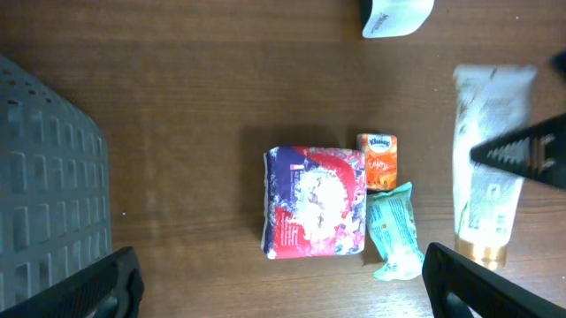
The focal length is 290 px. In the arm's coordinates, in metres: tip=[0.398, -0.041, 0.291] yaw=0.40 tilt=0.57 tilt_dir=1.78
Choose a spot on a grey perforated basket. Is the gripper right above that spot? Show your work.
Grey perforated basket: pixel (56, 238)
Spot straight below the gripper: (255, 207)
Error right in the image ≈ -0.166 m
Error up in the image ≈ -0.019 m
Image right, in the arm's axes = (cos(yaw), sin(yaw)) = (cos(0.40), sin(0.40)) = (0.921, 0.389)
Image up, in the arm's axes = (-sin(yaw), cos(yaw)) = (-0.389, 0.921)
Move = error right * image right + error up * image up = -0.166 * (0.921, 0.389) + (-0.019) * (-0.389, 0.921) = (-0.145, -0.082) m
Target = tip + move = (0.398, -0.041) + (-0.145, -0.082) = (0.253, -0.123) m
Distance to move = sqrt((-0.145)^2 + (-0.082)^2) = 0.167 m
Lined up (within 0.02 m)? 0.167 >= 0.02, so no
